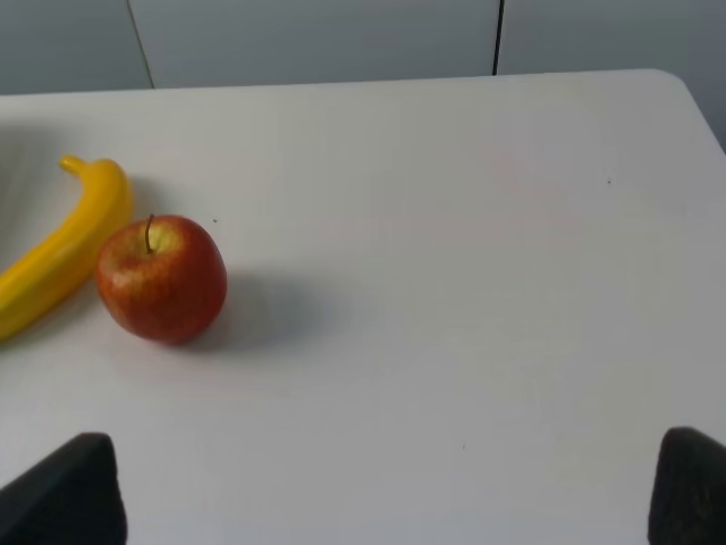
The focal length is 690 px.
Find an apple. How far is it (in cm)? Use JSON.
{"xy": [160, 269], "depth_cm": 41.8}
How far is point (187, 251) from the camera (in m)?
0.425
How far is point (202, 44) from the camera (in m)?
0.757
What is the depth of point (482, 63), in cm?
75.9
